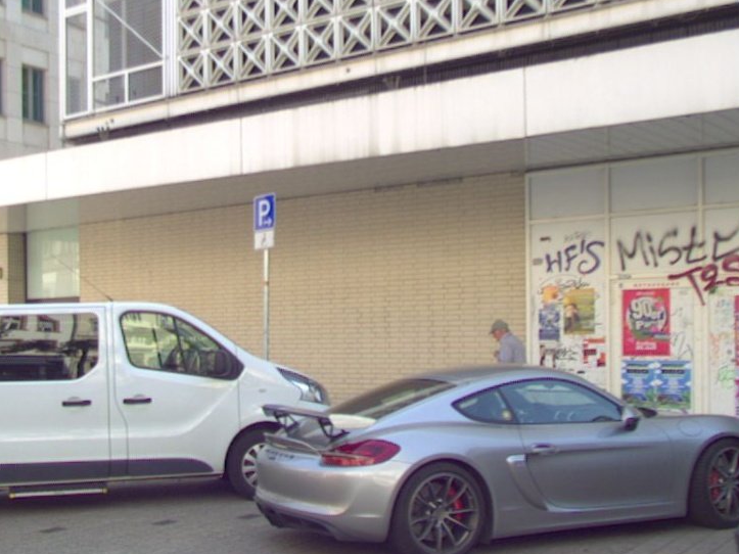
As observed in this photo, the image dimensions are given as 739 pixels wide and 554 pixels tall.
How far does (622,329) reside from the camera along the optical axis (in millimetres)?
13744

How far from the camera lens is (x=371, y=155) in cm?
1272

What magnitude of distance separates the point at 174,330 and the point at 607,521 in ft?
17.6

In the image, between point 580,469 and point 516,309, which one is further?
point 516,309

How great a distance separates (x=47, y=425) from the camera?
8876 mm

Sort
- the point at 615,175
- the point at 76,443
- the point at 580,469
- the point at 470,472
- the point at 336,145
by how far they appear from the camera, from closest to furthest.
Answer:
the point at 470,472, the point at 580,469, the point at 76,443, the point at 336,145, the point at 615,175

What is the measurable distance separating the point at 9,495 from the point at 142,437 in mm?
1356

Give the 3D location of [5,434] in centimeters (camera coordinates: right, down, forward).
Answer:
(-326, 137, 878)

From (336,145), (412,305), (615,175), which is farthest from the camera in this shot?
(412,305)

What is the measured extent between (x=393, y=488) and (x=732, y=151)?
8229 mm

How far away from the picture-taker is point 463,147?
480 inches

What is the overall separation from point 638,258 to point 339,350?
15.4 feet

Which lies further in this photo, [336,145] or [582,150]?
[582,150]

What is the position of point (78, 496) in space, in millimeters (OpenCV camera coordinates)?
(-2651, 1940, 8961)

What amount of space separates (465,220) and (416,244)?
2.80 ft

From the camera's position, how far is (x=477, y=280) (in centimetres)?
1484

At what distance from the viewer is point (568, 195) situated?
1420 centimetres

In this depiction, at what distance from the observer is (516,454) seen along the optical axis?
23.3 feet

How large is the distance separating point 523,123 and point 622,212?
9.12 feet

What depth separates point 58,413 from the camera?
8912 millimetres

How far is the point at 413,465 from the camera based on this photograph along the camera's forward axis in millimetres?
6714

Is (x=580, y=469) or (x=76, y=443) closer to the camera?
(x=580, y=469)

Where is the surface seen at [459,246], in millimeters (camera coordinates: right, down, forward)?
(1262, -412, 15033)
